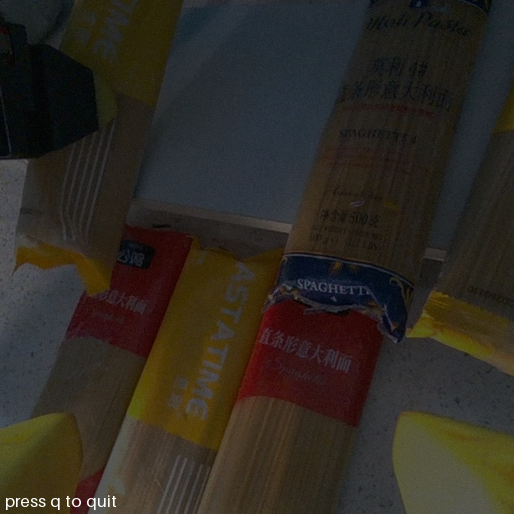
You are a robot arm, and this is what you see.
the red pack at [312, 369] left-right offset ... right: 0.05 metres
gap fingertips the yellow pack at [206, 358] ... 0.22 metres
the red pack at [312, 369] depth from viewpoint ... 0.28 metres
